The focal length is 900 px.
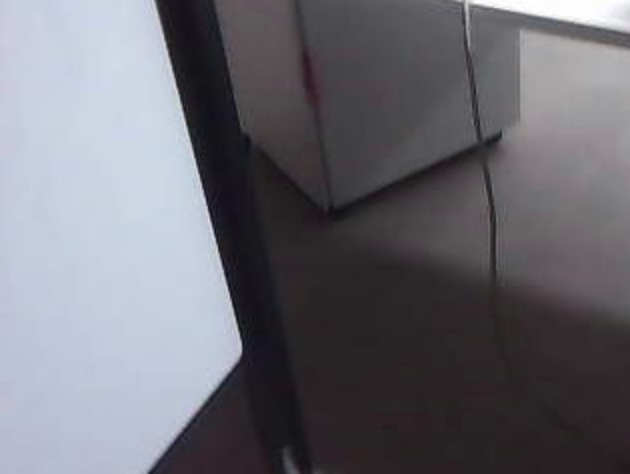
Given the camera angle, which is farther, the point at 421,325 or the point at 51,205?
the point at 421,325

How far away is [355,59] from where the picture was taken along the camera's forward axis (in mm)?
1731

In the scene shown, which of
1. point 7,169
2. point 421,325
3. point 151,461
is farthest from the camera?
point 421,325

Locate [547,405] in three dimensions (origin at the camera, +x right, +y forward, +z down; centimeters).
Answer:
(38.5, 149.5, 28.1)

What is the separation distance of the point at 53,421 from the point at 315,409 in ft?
3.34

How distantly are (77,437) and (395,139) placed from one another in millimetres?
1375

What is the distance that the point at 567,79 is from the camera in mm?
2264

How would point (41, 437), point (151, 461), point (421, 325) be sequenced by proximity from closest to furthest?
1. point (41, 437)
2. point (151, 461)
3. point (421, 325)

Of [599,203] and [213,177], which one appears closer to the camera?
[213,177]

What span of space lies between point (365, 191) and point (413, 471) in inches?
27.16

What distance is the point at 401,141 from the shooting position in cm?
191.1

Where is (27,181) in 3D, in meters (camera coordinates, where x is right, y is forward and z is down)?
(-0.150, 0.508, -0.031)

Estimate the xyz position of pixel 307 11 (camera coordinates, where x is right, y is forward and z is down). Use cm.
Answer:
(-1.5, 162.3, -40.5)

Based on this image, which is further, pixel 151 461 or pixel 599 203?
pixel 599 203

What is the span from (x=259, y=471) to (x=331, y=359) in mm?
242

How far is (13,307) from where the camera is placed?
0.52m

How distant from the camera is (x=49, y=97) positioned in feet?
1.66

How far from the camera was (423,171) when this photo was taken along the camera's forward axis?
6.644ft

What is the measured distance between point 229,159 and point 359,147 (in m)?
1.24

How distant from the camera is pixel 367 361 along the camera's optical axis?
1628mm

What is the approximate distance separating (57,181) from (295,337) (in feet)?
3.94

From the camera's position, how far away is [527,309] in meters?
1.67

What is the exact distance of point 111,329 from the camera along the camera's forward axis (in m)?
0.60
